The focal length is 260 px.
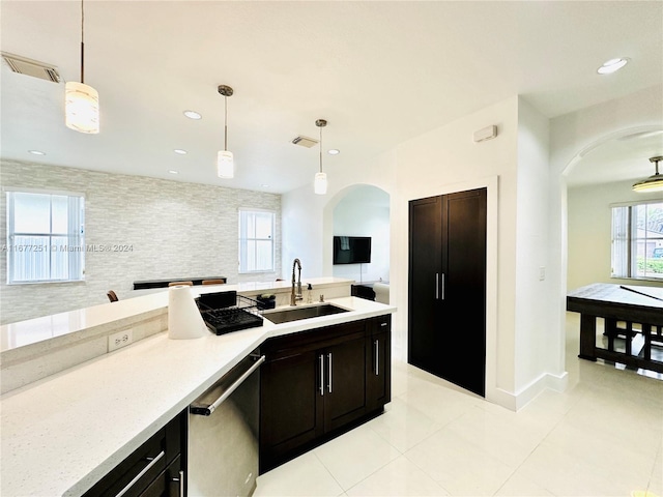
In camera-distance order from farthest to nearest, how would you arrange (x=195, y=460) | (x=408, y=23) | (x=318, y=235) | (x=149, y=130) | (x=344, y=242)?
(x=344, y=242) → (x=318, y=235) → (x=149, y=130) → (x=408, y=23) → (x=195, y=460)

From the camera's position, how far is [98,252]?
197 inches

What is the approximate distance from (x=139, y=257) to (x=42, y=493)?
19.2 feet

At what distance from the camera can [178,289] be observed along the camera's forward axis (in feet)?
4.99

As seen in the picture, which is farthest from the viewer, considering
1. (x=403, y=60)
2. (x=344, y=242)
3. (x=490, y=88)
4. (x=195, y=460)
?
(x=344, y=242)

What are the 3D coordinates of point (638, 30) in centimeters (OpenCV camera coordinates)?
(202, -143, 170)

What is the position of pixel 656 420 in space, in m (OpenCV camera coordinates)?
(2.81, 1.49, 2.24)

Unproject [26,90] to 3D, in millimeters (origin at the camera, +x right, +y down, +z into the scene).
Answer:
(-2820, -1460, 2393)

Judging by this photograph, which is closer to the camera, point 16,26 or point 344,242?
point 16,26

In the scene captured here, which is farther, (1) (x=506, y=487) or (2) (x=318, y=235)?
(2) (x=318, y=235)

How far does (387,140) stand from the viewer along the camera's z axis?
3449mm

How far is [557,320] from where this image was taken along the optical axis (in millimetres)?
2824

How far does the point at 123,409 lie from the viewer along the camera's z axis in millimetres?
882

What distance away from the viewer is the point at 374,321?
2.24 metres

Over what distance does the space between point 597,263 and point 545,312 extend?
184 inches

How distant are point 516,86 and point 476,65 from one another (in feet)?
1.84

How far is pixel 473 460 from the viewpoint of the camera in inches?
72.9

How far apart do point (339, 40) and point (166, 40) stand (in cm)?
119

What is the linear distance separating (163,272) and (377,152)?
507cm

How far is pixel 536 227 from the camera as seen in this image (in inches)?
105

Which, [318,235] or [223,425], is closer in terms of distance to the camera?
[223,425]

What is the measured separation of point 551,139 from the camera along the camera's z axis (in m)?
2.85

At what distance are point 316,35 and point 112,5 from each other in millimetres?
1207
